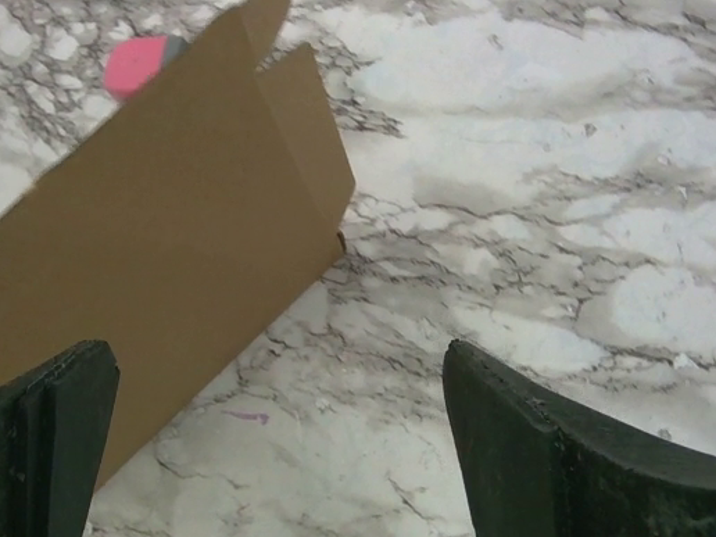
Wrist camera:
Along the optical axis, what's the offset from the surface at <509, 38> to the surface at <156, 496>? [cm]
Estimated -6.6 cm.
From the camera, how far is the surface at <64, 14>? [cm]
Close to 42.5 cm.
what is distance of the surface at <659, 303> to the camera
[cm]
Looks like 31.6 cm.
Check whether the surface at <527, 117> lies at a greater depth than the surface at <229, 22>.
yes
